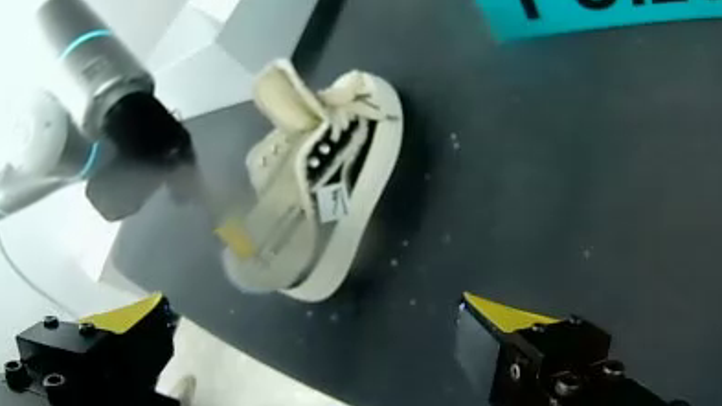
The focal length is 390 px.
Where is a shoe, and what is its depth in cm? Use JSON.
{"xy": [320, 171], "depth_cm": 35.2}
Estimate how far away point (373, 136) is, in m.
0.39
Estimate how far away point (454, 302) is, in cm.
28.8
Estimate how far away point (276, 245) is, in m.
0.34
